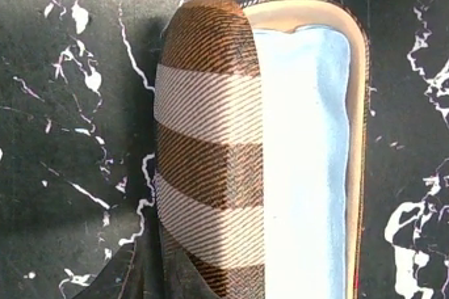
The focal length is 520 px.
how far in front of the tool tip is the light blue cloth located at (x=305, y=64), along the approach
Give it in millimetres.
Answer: Around 72 millimetres to go.
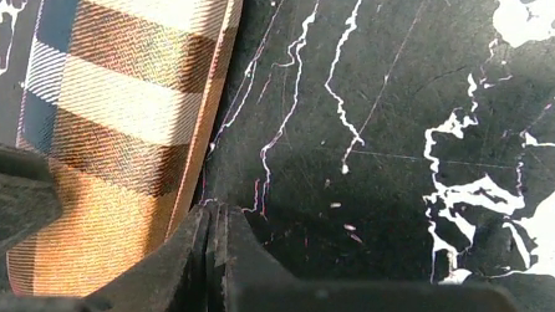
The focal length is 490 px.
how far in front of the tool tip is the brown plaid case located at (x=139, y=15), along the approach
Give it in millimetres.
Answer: Around 35 millimetres to go.
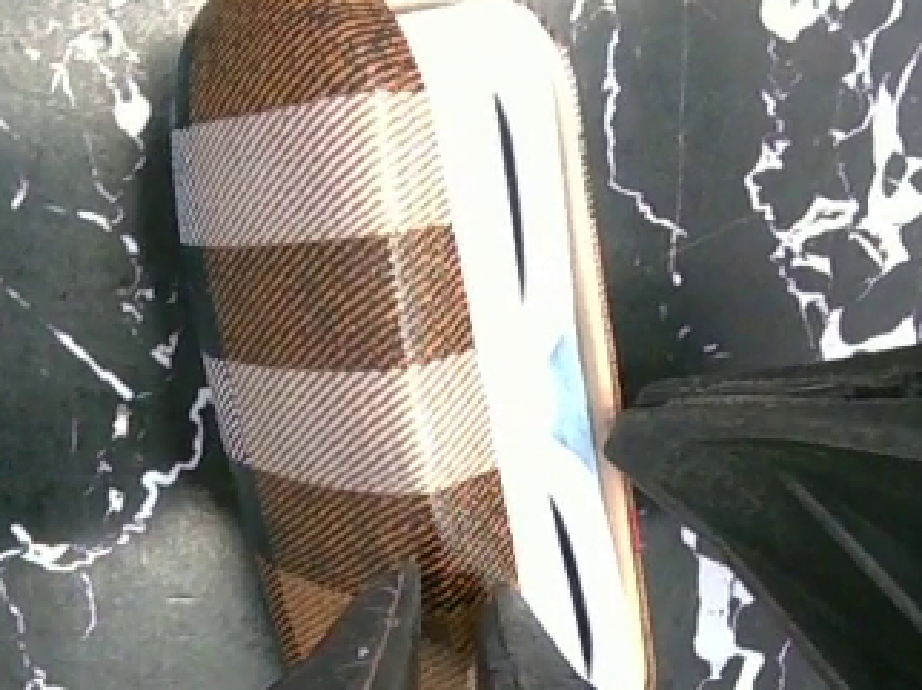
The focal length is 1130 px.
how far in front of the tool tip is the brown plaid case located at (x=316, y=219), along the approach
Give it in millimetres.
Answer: Around 40 millimetres to go.
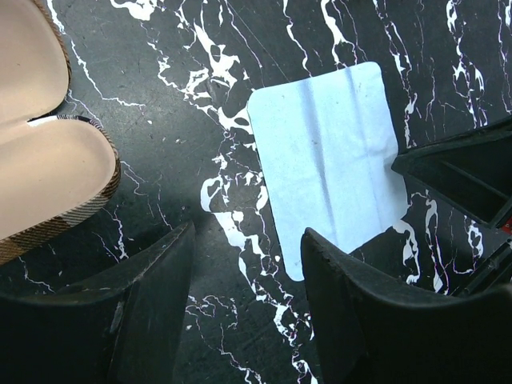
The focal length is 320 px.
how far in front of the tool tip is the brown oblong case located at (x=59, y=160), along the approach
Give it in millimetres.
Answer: Around 21 millimetres to go.
